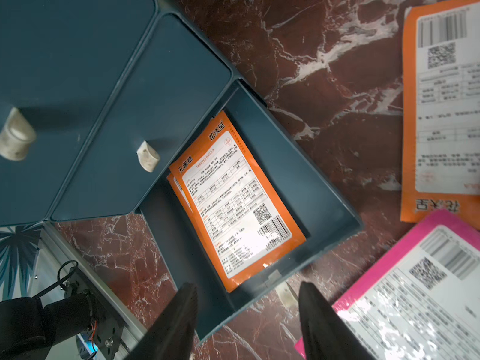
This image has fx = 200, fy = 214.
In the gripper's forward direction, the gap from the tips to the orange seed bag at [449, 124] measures 9.8 cm.
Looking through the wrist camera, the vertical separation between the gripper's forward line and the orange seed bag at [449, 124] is 5.1 cm up.
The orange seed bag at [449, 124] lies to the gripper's right.
